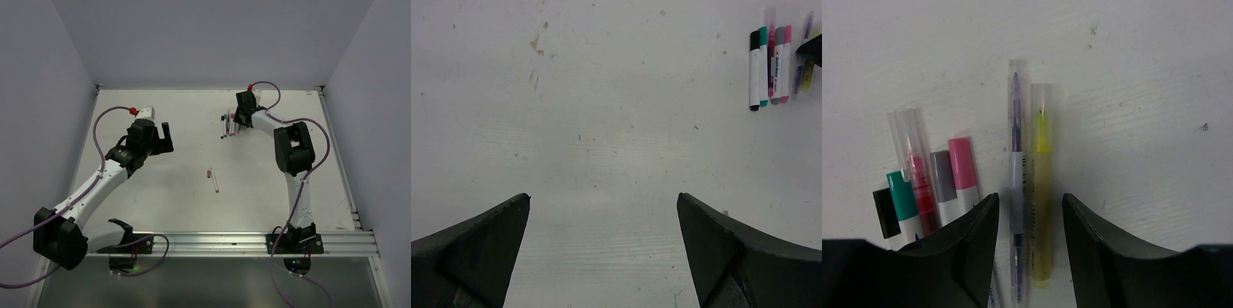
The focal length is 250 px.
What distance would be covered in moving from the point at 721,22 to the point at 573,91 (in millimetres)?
247

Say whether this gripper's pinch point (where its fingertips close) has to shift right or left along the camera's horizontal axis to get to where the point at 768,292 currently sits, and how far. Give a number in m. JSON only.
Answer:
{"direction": "right", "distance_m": 0.046}

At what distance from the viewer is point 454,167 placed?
28.2 centimetres

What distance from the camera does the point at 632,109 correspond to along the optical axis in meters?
0.330

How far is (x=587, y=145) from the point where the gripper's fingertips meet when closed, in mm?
173

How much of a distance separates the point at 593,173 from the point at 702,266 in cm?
21.7

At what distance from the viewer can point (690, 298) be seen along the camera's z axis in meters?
0.321

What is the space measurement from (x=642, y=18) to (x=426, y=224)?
0.368m

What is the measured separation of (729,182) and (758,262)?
30.3 centimetres

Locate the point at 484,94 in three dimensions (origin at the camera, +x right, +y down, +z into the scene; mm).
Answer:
(-162, -74, 295)

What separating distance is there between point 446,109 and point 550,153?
0.128 metres

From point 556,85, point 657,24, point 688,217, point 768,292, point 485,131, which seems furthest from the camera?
point 657,24

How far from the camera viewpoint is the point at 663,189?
32.8cm

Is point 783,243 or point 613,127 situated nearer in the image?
point 783,243

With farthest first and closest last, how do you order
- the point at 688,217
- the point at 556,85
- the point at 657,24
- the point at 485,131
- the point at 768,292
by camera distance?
the point at 657,24 → the point at 556,85 → the point at 485,131 → the point at 688,217 → the point at 768,292

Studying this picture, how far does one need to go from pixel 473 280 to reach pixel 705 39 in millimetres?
390

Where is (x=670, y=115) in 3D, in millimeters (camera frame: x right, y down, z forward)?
(68, -55, 340)

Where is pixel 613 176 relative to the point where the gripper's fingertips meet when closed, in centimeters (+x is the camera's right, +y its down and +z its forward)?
(0.0, 0.1, 16.8)

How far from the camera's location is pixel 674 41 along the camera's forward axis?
1.153 ft

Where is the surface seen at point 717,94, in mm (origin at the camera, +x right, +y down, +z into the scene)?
(139, -88, 357)

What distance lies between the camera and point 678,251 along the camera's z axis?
32.4 cm

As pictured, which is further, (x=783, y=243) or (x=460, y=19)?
(x=460, y=19)

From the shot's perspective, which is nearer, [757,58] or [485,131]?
[485,131]

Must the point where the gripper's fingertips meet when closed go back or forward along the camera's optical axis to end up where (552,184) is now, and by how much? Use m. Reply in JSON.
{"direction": "forward", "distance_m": 0.153}

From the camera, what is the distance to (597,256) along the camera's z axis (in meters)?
0.303

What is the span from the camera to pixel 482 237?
0.304 ft

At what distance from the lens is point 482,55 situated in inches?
11.76
